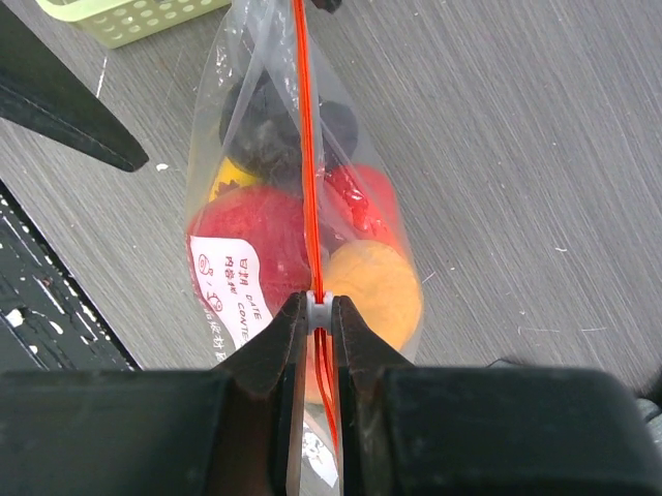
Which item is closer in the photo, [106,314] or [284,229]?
[284,229]

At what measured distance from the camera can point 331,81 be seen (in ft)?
1.151

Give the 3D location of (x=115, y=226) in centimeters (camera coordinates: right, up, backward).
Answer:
(-17.9, 2.2, -34.5)

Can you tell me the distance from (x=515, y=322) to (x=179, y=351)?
32.2 cm

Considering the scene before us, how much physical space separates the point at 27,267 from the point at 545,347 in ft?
1.594

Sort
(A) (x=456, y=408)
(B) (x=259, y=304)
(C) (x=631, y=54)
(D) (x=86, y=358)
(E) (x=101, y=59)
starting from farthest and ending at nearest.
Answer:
(C) (x=631, y=54) > (D) (x=86, y=358) > (E) (x=101, y=59) > (B) (x=259, y=304) > (A) (x=456, y=408)

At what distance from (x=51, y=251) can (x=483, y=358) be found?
407mm

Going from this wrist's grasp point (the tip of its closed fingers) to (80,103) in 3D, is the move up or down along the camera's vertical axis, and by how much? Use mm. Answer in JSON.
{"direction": "up", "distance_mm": 60}

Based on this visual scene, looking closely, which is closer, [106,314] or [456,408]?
[456,408]

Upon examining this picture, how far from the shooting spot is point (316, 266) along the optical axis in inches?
5.63

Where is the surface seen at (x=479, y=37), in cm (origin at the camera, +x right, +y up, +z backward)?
(13.9, 19.4, -36.3)

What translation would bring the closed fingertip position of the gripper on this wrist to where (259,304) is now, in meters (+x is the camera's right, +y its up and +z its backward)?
(-0.027, -0.005, -0.029)

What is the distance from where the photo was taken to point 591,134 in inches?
15.20

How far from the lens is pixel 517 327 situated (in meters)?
0.400

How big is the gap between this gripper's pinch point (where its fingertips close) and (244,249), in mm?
49

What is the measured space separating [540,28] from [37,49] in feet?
1.329

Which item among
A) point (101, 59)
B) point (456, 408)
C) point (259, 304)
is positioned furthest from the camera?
point (101, 59)

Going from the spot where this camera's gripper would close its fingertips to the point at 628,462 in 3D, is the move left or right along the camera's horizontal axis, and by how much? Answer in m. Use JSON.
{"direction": "right", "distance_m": 0.025}

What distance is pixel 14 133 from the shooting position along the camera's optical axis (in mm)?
327

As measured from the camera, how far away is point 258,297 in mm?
178

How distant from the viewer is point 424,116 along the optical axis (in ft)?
1.198

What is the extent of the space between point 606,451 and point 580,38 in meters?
0.459

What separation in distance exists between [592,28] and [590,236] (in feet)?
0.638

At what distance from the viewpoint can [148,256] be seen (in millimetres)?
351

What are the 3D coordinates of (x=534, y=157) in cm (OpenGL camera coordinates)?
(19.8, 9.0, -38.2)

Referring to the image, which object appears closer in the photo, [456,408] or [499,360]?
[456,408]

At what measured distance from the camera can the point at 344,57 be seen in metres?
0.351
